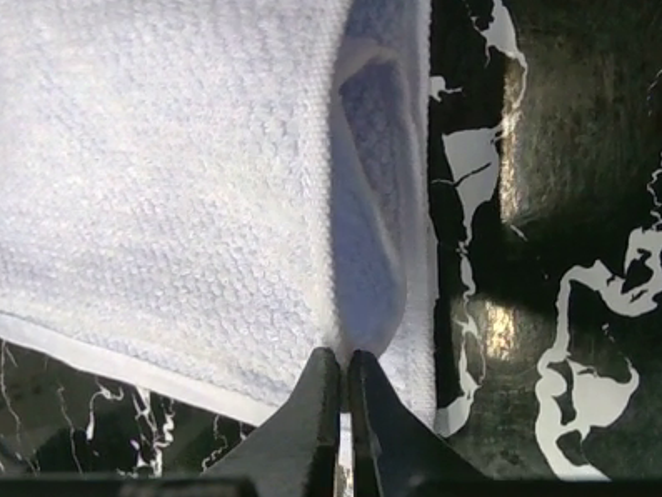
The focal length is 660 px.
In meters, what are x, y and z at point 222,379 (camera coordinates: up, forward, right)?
(-0.040, 0.198, -0.033)

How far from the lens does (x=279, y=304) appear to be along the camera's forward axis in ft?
0.538

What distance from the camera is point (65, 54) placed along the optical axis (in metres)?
0.176

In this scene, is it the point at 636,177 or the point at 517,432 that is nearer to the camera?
the point at 636,177

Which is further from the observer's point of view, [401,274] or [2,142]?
[2,142]

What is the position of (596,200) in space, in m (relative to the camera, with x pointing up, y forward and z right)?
(0.010, 0.137, 0.056)

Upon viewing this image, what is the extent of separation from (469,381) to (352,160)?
0.225 ft

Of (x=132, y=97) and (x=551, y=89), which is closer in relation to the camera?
(x=551, y=89)

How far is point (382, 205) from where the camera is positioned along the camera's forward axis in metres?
0.148

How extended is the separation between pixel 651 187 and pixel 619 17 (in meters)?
0.034

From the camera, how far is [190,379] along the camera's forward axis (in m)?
0.214

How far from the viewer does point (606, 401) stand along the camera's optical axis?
0.149 m

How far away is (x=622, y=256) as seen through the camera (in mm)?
137

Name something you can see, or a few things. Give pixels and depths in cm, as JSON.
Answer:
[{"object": "white towel", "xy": [130, 157], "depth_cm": 17.9}]

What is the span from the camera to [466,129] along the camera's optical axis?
0.149 m

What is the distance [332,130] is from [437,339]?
0.215 ft

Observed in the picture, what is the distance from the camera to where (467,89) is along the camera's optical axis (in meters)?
0.146
